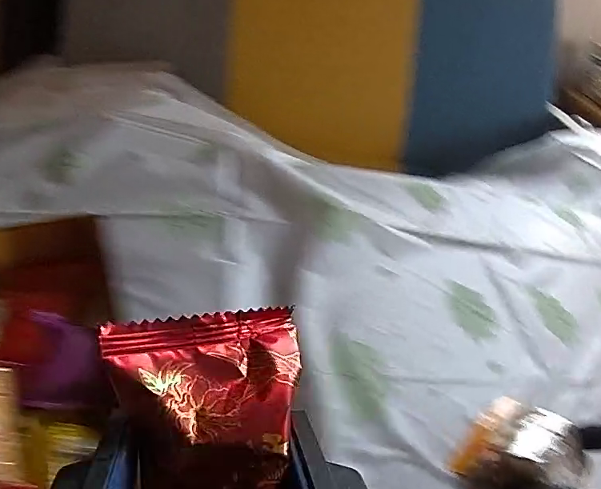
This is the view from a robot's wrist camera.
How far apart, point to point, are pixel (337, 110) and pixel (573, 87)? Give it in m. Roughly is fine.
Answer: ~0.85 m
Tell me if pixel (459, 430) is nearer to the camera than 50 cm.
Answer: yes
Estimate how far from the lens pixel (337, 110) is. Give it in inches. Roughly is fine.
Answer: 40 in.
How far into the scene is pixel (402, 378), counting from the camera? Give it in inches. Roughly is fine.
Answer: I'd say 12 in.
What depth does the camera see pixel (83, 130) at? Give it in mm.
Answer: Around 509 mm.
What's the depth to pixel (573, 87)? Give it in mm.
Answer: Depth: 1298 mm.
